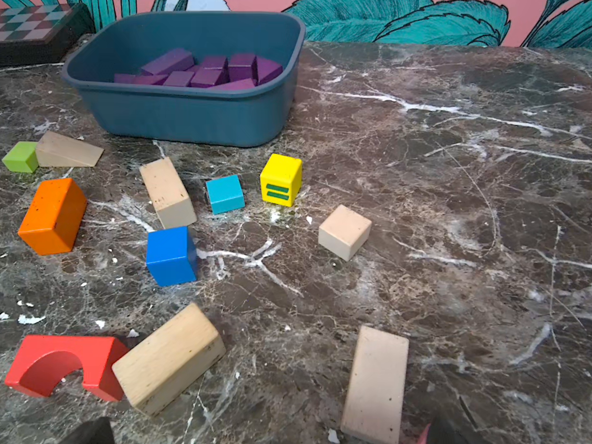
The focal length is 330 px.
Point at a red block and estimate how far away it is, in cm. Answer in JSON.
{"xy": [51, 356], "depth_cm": 20.1}
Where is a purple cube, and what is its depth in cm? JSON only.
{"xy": [176, 60], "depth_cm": 40.3}
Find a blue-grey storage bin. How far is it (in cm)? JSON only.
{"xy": [186, 115], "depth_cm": 32.0}
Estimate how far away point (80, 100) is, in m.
0.43
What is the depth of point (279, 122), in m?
0.33
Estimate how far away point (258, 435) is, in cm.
19.2
